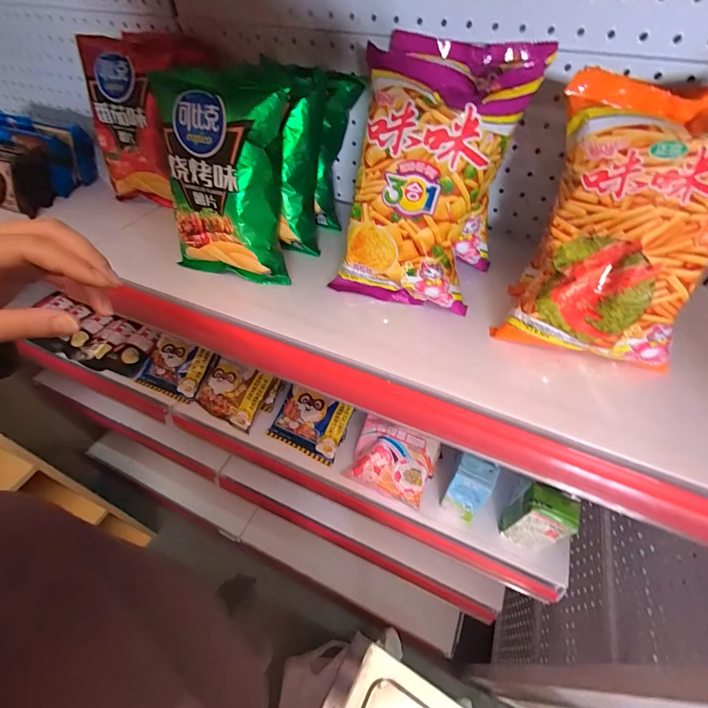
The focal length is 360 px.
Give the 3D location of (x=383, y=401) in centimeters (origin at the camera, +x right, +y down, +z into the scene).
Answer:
(2.7, 4.3, 32.9)

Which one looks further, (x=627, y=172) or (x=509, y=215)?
(x=509, y=215)

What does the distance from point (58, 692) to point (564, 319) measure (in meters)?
0.571

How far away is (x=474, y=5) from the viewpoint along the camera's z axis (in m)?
0.341

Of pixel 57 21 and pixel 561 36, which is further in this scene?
pixel 57 21

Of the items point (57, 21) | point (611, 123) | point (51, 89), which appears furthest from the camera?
point (51, 89)

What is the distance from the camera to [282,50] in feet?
1.436

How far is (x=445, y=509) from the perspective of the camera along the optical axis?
55.9 centimetres

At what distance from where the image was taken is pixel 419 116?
295 millimetres

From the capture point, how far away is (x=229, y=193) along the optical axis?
1.078 feet

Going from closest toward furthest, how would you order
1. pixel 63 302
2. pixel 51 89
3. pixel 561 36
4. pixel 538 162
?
pixel 561 36, pixel 538 162, pixel 51 89, pixel 63 302

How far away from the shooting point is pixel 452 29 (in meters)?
0.360

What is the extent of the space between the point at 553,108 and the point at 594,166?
0.167 metres

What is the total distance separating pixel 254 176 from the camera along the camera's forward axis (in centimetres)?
32.4

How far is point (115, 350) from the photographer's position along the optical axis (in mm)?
734

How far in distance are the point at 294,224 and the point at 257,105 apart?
124mm

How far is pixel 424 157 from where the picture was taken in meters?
0.302

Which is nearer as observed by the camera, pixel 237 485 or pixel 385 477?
pixel 385 477

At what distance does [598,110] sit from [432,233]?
137 millimetres

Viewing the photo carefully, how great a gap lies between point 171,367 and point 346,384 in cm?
49.7

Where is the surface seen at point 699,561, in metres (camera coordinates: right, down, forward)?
(0.416, 0.250, 0.437)

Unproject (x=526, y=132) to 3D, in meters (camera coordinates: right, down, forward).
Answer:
(0.188, -0.241, 0.395)

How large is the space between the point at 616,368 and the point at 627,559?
1.372ft
